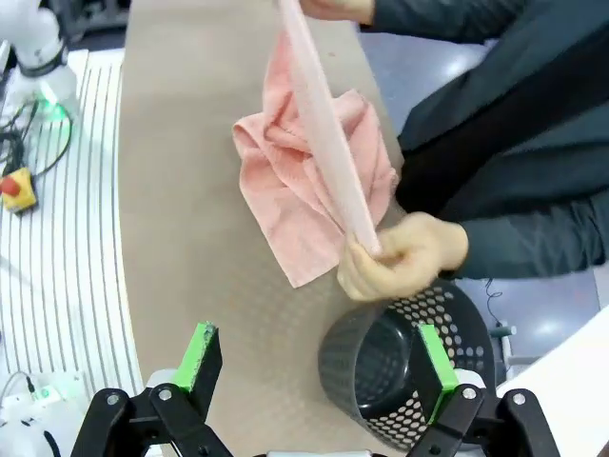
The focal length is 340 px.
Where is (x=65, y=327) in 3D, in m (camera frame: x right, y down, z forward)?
(-0.495, 0.191, 0.569)

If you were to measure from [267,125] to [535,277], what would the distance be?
0.506 m

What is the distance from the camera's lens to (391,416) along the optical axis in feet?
1.760

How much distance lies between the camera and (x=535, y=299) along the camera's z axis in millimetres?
2008

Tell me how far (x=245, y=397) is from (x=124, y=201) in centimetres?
38.9

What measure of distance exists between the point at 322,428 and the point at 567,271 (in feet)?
1.532

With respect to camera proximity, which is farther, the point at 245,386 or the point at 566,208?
the point at 245,386

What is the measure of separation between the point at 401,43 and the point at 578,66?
2309 millimetres

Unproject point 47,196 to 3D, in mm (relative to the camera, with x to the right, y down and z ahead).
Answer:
(-587, -87, 624)

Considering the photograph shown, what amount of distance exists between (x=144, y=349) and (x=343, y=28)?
0.907 meters

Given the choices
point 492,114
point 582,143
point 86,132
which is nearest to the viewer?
point 582,143

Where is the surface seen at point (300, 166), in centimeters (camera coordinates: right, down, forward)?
(-1.0, -12.6, 62.2)

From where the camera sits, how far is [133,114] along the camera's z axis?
58.6 centimetres

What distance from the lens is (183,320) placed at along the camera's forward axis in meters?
0.519

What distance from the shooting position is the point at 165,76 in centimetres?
62.9

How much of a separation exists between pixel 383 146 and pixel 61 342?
0.800 meters

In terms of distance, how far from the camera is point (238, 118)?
2.140ft

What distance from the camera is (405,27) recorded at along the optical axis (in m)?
0.496

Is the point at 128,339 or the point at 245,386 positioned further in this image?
the point at 128,339

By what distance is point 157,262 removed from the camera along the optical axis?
0.532 meters

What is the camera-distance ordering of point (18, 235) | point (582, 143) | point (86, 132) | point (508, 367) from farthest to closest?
point (508, 367), point (86, 132), point (18, 235), point (582, 143)

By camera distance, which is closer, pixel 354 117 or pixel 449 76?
pixel 354 117

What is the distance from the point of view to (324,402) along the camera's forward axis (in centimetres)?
55.2
